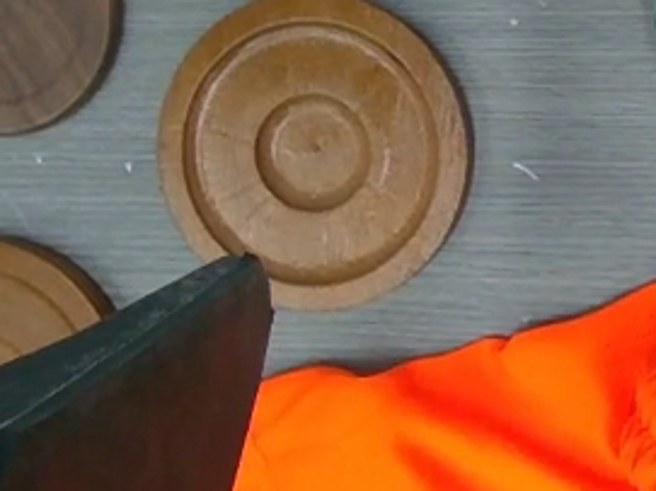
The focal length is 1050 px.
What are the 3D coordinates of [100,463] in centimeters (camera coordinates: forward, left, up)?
(10.9, 2.0, -2.0)

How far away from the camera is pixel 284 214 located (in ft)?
1.24

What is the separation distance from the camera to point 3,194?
42.0cm

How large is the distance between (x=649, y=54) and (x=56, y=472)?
0.28 meters

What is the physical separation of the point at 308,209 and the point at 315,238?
0.01 m

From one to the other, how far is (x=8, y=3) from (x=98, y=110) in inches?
1.90

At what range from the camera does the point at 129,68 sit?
1.302 ft

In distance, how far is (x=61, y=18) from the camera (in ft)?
1.30

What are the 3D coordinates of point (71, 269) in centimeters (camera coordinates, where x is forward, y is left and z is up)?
(41.0, 8.8, -0.8)

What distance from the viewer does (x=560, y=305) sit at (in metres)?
0.35

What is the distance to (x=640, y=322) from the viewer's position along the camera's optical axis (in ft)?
1.11

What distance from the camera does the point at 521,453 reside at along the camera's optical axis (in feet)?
1.15

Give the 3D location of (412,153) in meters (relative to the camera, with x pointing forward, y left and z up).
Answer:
(0.357, -0.029, 0.031)

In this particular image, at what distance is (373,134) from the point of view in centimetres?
36.2

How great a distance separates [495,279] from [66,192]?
0.16 meters

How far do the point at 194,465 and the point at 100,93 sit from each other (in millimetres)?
289

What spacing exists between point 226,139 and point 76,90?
59 mm

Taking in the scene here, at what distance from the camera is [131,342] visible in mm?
118
